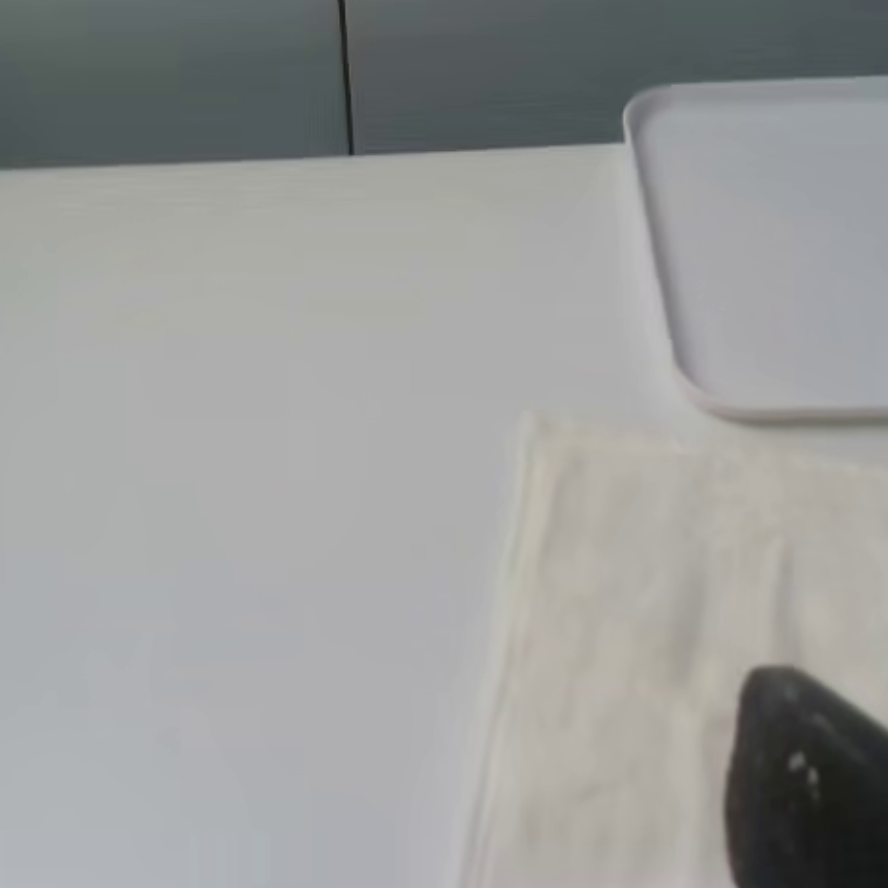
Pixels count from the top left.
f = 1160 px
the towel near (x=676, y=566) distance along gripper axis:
32 cm.
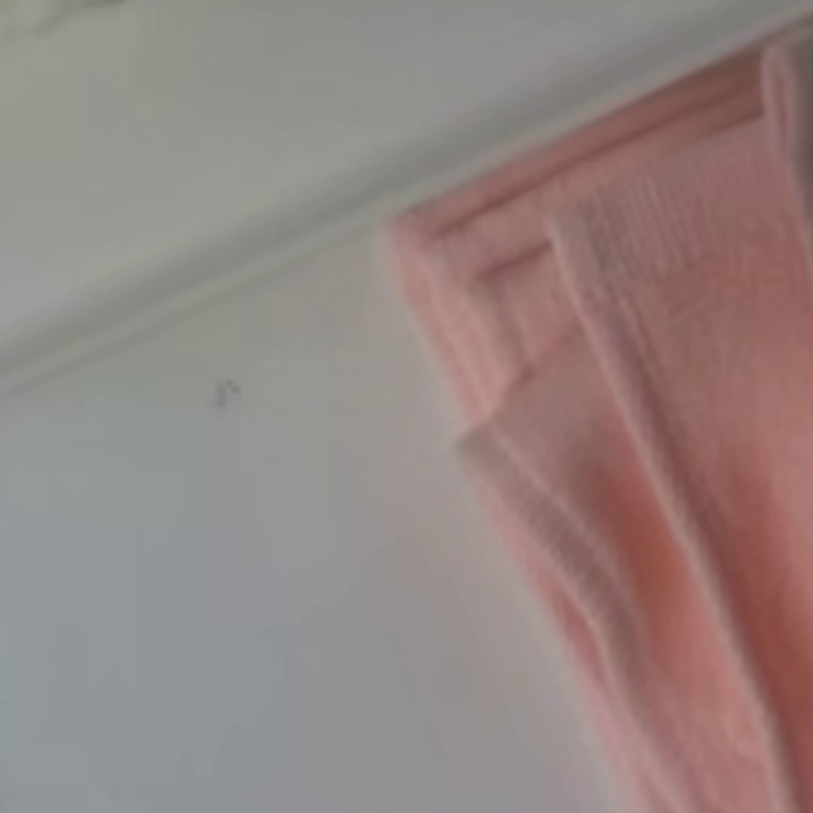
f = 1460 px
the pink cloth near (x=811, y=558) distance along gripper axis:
10 cm.
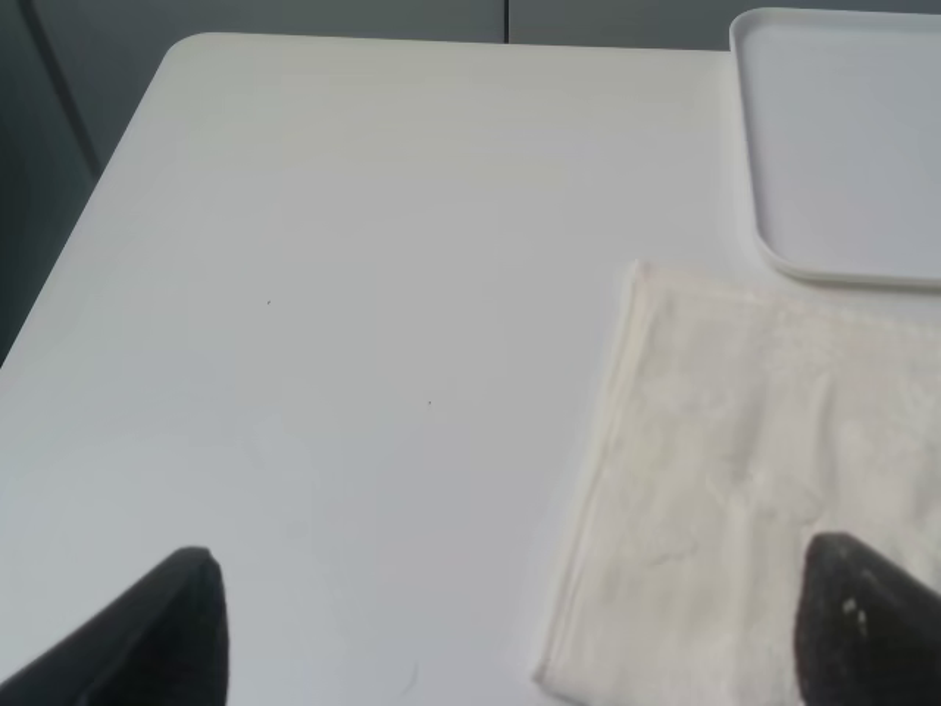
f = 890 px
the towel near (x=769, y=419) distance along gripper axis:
30 cm.
